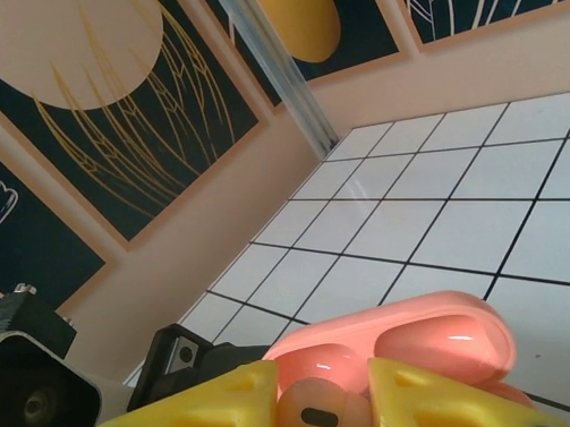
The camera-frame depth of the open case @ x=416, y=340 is 0.096 meters.
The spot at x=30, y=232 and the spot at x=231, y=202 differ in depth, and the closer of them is the spot at x=30, y=232.
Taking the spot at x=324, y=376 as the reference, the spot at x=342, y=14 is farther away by 0.563 meters.
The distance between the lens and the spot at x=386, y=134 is 0.729 meters.
